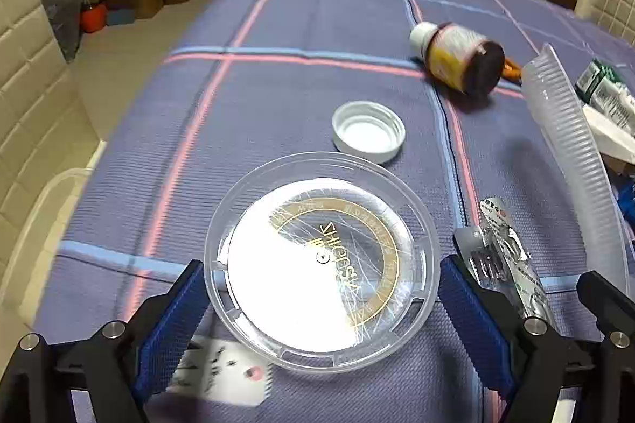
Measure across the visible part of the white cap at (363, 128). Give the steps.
Physical size ≈ 4.3 cm
Edges: (331, 118), (404, 142)
Size in pixels = √((404 - 331)² + (142 - 118)²) = 77 px
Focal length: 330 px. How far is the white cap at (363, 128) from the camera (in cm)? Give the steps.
Depth = focal length × physical size / size in pixels = 330 × 4.3 / 77 = 18.4 cm
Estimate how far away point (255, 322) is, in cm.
11.4
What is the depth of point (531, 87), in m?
0.147
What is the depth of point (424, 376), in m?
0.114
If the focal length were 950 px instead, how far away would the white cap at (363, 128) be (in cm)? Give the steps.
Depth = focal length × physical size / size in pixels = 950 × 4.3 / 77 = 53.1 cm
